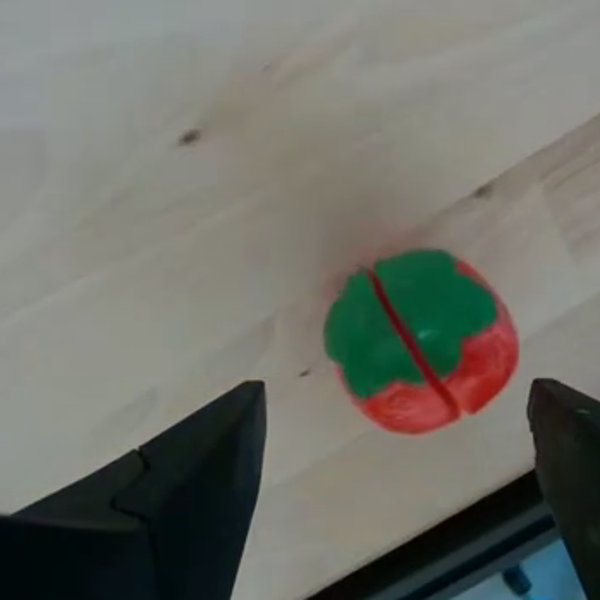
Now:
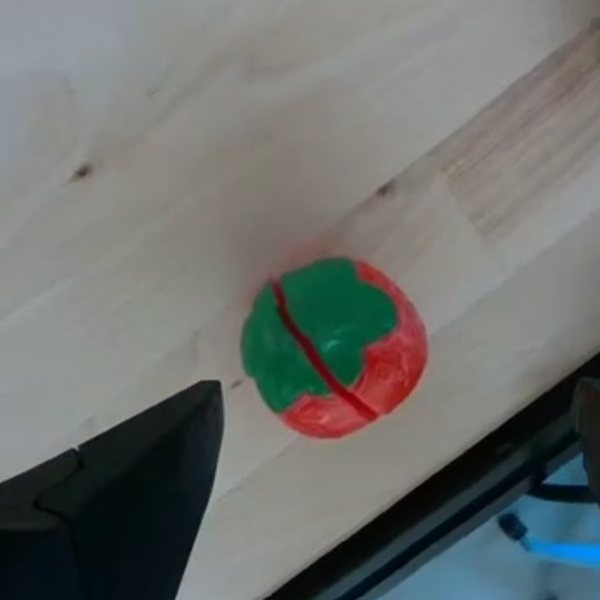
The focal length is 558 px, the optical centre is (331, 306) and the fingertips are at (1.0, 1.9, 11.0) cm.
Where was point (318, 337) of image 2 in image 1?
[414, 325]
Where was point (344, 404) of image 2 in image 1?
[435, 396]
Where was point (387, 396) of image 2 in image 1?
[477, 394]
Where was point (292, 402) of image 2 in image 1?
[379, 388]
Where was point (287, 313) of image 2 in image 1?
[385, 296]
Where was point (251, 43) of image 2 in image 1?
[369, 33]
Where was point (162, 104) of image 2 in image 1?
[275, 81]
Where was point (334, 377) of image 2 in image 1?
[428, 366]
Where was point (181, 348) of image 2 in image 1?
[256, 329]
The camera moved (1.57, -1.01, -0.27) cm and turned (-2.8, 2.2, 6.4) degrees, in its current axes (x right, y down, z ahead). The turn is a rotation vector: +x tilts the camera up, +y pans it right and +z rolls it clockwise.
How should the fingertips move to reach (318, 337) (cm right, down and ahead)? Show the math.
In image 1: (414, 325)
Lens distortion: small
Corrected for the turn = (414, 325) rotated by (2.8, -2.2, -6.4) degrees = (392, 290)
Disparity in x = 392 − 318 = 74 px
Pixels from centre = 392 − 331 = 61 px
Depth = (focal length × move right − pixels from centre × move ahead) / disparity = (558 × 1.57 − 61 × (-0.27)) / 74 = (876.06 − (-16.47)) / 74 = 892.53 / 74 = 12.1 cm
Right of the camera = (x − centre x) × depth / focal length = (318 − 331) × 12.1 / 558 = -0.3 cm
Down from the camera = (y − centre y) × depth / focal length = (337 − 306) × 12.1 / 558 = 0.7 cm
From the fingertips = (right, down, depth) − fingertips = (-0.3, 0.7, 12.1) − (1.0, 1.9, 11.0) = (-1.3, -1.2, 1.1) cm
Between the fingers? maybe
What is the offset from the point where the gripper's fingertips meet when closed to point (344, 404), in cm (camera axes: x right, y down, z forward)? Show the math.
In image 1: (435, 396)
Lens distortion: small
Corrected for the turn = (435, 396) rotated by (2.8, -2.2, -6.4) degrees = (420, 357)
Disparity in x = 420 − 344 = 76 px
Pixels from centre = 420 − 331 = 89 px
Depth = (focal length × move right − pixels from centre × move ahead) / disparity = (558 × 1.57 − 89 × (-0.27)) / 76 = (876.06 − (-24.03)) / 76 = 900.09 / 76 = 11.8 cm
Right of the camera = (x − centre x) × depth / focal length = (344 − 331) × 11.8 / 558 = 0.3 cm
Down from the camera = (y − centre y) × depth / focal length = (404 − 306) × 11.8 / 558 = 2.1 cm
From the fingertips = (right, down, depth) − fingertips = (0.3, 2.1, 11.8) − (1.0, 1.9, 11.0) = (-0.7, 0.2, 0.8) cm
Between the fingers? maybe
